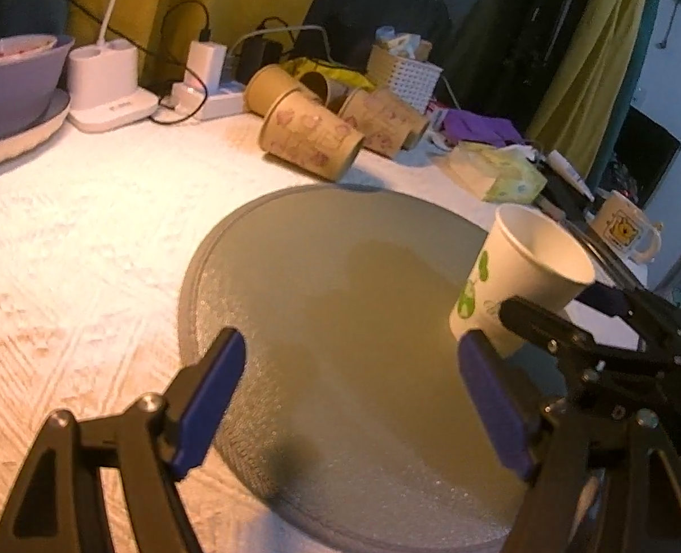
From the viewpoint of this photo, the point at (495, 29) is 89.1 centimetres away.
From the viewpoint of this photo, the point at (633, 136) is 122.0 centimetres away.
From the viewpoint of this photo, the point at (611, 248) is 44.0 centimetres away.
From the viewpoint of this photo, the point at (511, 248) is 16.0 centimetres away.
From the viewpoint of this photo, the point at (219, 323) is 17.1 centimetres away.
